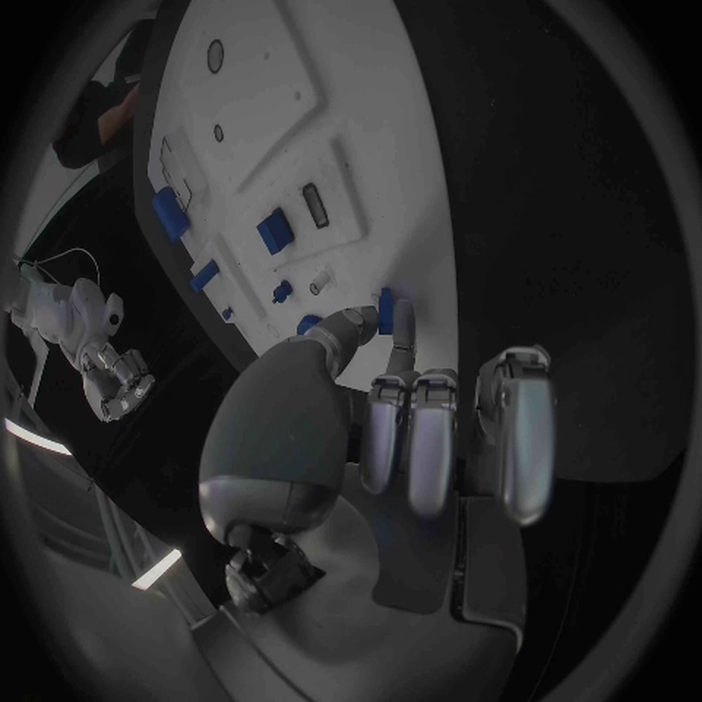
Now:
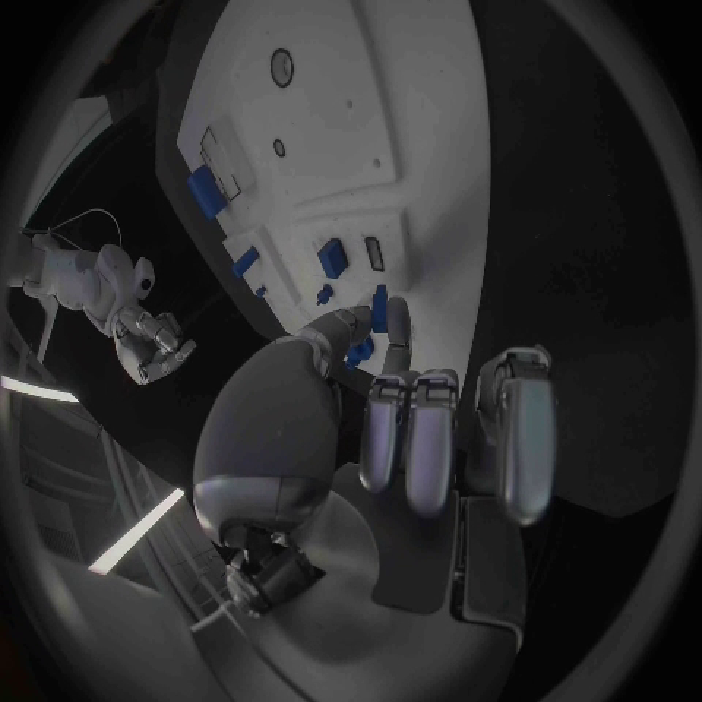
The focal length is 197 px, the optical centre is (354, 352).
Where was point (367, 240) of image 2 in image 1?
[305, 191]
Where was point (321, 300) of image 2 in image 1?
[277, 298]
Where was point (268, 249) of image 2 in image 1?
[226, 259]
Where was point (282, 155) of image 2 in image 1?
[221, 139]
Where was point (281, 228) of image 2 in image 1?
[234, 229]
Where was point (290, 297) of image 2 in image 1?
[253, 310]
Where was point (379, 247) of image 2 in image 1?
[318, 194]
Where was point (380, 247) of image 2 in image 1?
[319, 193]
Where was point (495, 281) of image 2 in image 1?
[463, 186]
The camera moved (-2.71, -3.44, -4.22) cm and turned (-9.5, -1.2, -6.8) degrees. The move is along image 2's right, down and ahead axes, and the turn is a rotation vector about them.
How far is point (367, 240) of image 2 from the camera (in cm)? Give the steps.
Same point in image 1: (305, 191)
Lens distortion: too large to triangulate
Estimated depth ≈ 13.1 cm
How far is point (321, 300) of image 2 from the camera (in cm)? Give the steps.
Same point in image 1: (277, 298)
Lens distortion: too large to triangulate
Estimated depth ≈ 21.6 cm
